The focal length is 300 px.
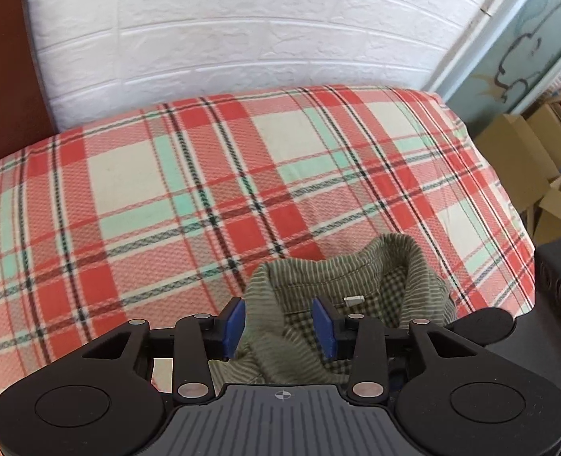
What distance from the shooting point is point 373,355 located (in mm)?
75

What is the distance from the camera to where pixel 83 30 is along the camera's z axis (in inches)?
8.47

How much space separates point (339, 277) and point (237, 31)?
1.110 ft

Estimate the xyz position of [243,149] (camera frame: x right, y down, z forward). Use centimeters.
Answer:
(-4.3, -9.0, 33.6)

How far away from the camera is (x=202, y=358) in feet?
0.244

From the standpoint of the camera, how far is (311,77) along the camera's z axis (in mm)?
482

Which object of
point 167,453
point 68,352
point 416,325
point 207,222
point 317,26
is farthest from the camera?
point 317,26

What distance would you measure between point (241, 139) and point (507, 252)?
0.460 meters

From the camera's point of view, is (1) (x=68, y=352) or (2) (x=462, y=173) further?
(2) (x=462, y=173)

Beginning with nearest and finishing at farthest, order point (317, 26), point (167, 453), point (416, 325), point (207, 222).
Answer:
point (167, 453), point (416, 325), point (207, 222), point (317, 26)

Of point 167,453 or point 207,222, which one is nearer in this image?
point 167,453

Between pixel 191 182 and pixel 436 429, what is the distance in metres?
0.302

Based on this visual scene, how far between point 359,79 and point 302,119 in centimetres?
26.6

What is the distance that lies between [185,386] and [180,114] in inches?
13.41

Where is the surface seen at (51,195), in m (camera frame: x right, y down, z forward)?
(-0.244, -0.036, 0.250)

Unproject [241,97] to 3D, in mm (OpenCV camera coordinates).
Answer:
(-52, -176, 375)

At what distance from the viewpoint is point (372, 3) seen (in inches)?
14.91

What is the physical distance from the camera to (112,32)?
0.790ft

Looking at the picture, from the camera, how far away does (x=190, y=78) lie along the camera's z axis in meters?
0.368

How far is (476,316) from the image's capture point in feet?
0.582

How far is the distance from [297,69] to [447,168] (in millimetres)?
302

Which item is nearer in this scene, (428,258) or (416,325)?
(416,325)

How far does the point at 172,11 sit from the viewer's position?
0.862 ft
